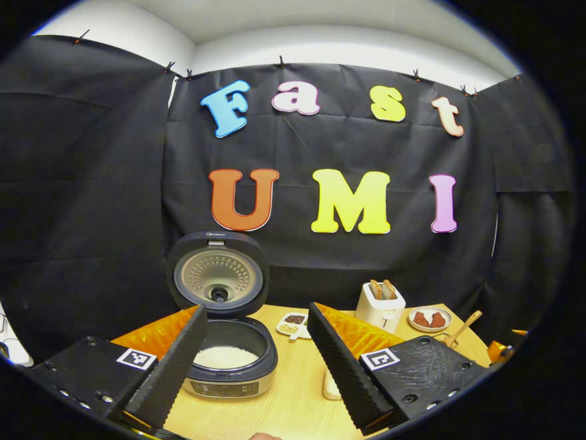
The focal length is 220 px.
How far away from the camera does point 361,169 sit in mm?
836

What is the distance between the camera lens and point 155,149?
0.795m

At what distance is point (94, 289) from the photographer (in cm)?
53.2

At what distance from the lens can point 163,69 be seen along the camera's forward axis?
706 millimetres

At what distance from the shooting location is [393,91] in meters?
0.785

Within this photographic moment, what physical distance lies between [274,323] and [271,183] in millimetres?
626

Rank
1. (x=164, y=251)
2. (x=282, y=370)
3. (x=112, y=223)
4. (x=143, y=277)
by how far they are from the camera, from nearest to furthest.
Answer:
(x=282, y=370)
(x=112, y=223)
(x=143, y=277)
(x=164, y=251)

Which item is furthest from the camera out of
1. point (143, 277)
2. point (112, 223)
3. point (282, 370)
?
point (143, 277)

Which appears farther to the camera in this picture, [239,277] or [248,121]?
[248,121]

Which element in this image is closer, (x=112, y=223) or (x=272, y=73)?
(x=112, y=223)

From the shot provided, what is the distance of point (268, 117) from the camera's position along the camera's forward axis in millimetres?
857

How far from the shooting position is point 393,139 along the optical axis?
0.804 meters

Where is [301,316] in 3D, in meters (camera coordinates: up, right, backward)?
(-0.403, 0.041, -0.715)

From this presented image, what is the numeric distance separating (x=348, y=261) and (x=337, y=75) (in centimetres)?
100.9

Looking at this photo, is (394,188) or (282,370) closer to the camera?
(282,370)

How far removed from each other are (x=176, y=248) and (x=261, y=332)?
0.276m

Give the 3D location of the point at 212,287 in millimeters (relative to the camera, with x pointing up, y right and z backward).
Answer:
(-174, -175, -429)

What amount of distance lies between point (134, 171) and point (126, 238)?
337mm

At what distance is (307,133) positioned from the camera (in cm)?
84.2

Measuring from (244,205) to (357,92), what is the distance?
817 mm

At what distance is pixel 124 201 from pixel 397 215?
113.4cm

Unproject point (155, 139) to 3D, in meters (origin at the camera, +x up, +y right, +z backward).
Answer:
(0.439, -0.639, -0.784)

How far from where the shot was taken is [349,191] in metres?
0.844
